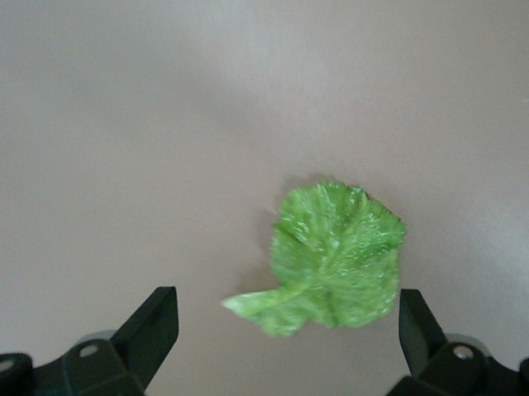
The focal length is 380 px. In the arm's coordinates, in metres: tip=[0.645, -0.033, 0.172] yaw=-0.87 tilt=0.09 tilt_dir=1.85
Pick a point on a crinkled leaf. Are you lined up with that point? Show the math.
Crinkled leaf: pixel (338, 238)
Going straight down, the gripper lands at: (315, 229)
Error right in the picture ≈ 0.021 m
Error up in the picture ≈ -0.008 m
Picture right, in the arm's axes = (cos(yaw), sin(yaw)) = (cos(-0.87), sin(-0.87)) = (0.645, -0.764)
Picture up, in the arm's axes = (-sin(yaw), cos(yaw)) = (0.764, 0.645)
Move = error right × picture right + error up × picture up = 0.021 × (0.645, -0.764) + (-0.008) × (0.764, 0.645) = (0.007, -0.021) m
New position = tip + move = (0.645, -0.033) + (0.007, -0.021) = (0.652, -0.054) m
Distance to move = √(0.007² + (-0.021)²) = 0.022 m
Lined up (within 0.02 m)? 0.022 ≥ 0.02, so no
